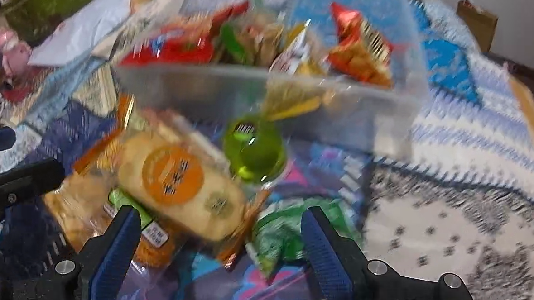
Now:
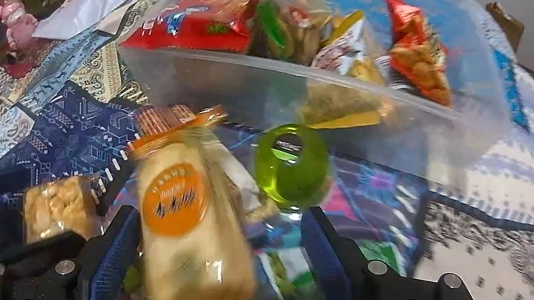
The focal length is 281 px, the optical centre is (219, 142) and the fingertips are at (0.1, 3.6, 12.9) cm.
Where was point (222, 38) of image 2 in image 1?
[193, 55]
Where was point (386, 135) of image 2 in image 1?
[334, 119]
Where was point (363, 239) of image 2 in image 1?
[313, 199]
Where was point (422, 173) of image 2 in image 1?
[370, 147]
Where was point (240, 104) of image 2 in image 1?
[216, 106]
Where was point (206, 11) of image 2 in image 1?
[182, 34]
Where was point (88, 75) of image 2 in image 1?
[88, 93]
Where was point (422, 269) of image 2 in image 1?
[370, 220]
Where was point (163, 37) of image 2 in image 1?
[150, 58]
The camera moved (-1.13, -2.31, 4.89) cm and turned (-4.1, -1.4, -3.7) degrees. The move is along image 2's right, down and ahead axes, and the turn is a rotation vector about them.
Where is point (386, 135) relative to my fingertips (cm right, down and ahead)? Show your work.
Same point in image 1: (334, 119)
Lens distortion: too large to triangulate
Estimated depth ≈ 14.0 cm
Right of the camera ≈ 9.6 cm
Down from the camera ≈ -0.4 cm
From the fingertips = (right, down, depth) - fingertips = (9.6, -0.4, 14.0) - (0.1, 3.6, 12.9) = (9.5, -4.0, 1.1) cm
Between the fingers? no
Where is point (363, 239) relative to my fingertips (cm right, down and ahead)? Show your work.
Same point in image 1: (313, 199)
Lens distortion: too large to triangulate
Estimated depth ≈ 13.4 cm
Right of the camera ≈ 8.0 cm
Down from the camera ≈ 5.3 cm
From the fingertips = (right, down, depth) - fingertips = (8.0, 5.3, 13.4) - (0.1, 3.6, 12.9) = (7.9, 1.7, 0.5) cm
Between the fingers? no
